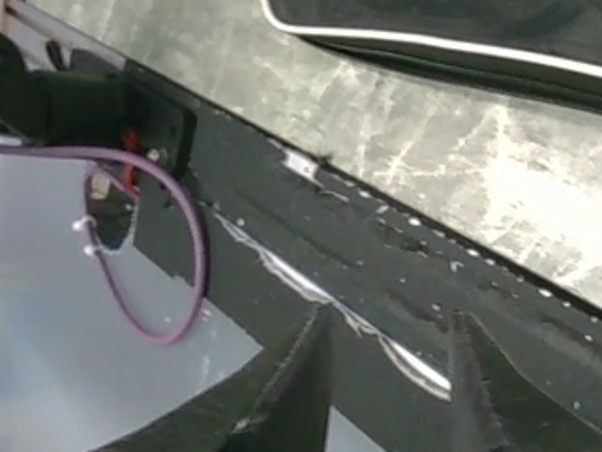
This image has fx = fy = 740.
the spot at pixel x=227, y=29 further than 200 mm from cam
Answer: yes
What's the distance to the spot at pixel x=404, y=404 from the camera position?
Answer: It's 357 mm away.
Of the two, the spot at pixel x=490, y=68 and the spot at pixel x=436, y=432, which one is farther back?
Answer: My answer is the spot at pixel x=436, y=432.
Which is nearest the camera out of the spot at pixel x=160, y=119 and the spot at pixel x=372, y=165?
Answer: The spot at pixel x=372, y=165, I think.
